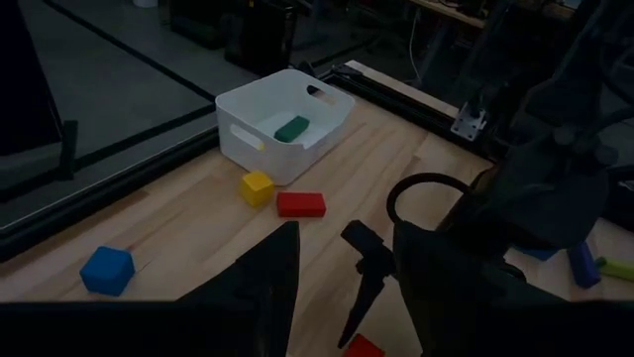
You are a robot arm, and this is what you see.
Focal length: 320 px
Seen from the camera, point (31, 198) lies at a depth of 4.3 ft.
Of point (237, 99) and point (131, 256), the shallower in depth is point (131, 256).
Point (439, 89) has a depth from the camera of 9.6 ft.
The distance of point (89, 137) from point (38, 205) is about 1.6 ft.
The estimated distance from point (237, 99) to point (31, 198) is 4.5 ft.
